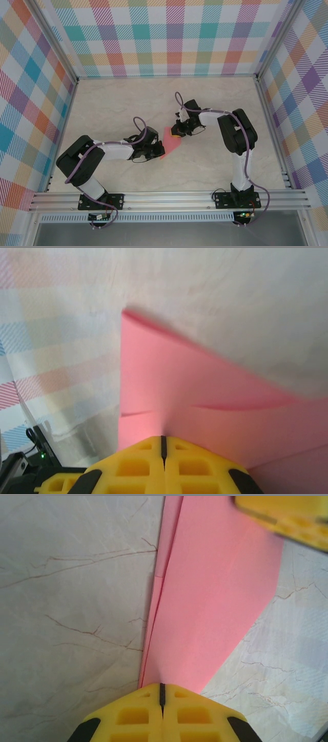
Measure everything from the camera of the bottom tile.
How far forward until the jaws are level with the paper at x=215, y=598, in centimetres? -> 3.0
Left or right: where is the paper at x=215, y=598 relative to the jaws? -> right
